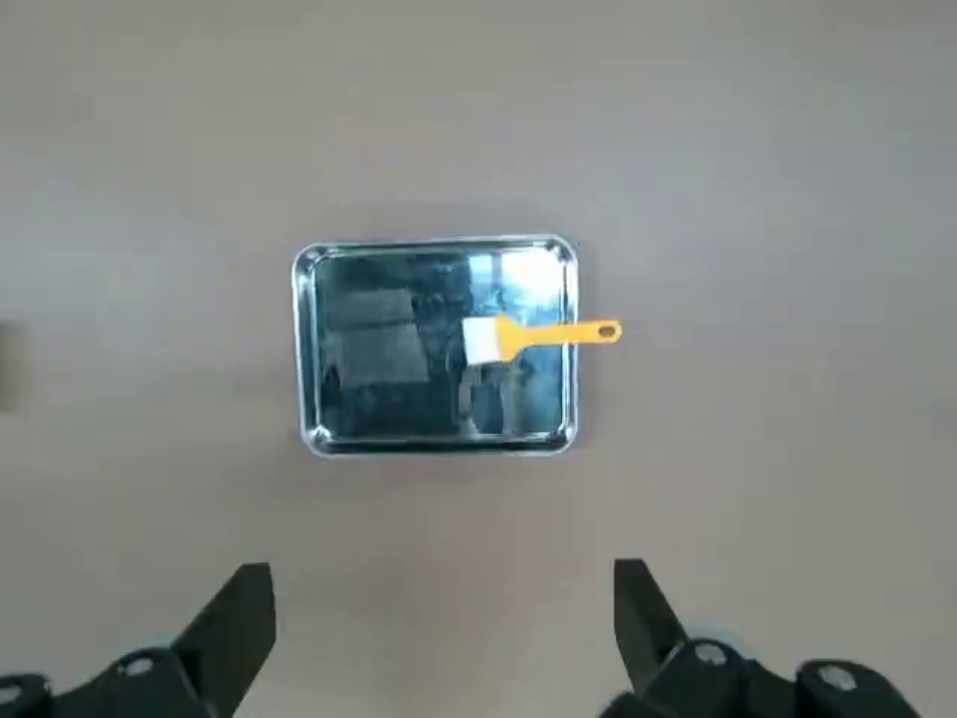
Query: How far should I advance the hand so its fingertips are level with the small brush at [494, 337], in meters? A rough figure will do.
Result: about 0.40 m
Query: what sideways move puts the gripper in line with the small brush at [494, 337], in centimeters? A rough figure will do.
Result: 2 cm right
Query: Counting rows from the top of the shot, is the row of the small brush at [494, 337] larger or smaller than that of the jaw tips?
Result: smaller
